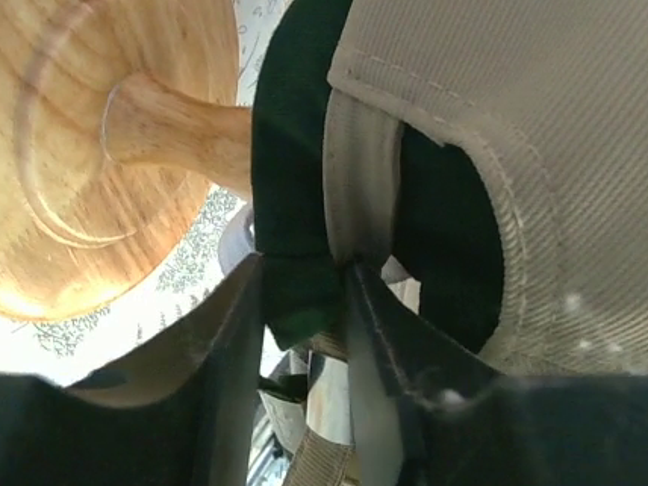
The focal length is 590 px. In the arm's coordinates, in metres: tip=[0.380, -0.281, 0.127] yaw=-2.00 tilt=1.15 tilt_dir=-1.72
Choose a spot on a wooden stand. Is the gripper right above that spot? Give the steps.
Wooden stand: at (46, 120)
Going straight down, the gripper lands at: (45, 180)
Error right in the image ≈ 0.006 m
Error up in the image ≈ 0.018 m
Image right, in the arm's axes = (cos(yaw), sin(yaw)) = (cos(-2.00), sin(-2.00)) = (-0.416, -0.909)
Image up, in the arm's axes = (-sin(yaw), cos(yaw)) = (0.909, -0.416)
Move = error right · image right + error up · image up = 0.006 · (-0.416, -0.909) + 0.018 · (0.909, -0.416) = (0.014, -0.013) m
Target = tip + move = (0.380, -0.281) + (0.014, -0.013) = (0.394, -0.294) m
Length of the move = √(0.014² + (-0.013)²) = 0.019 m
Lined up (within 0.02 m)? 0.019 < 0.02, so yes
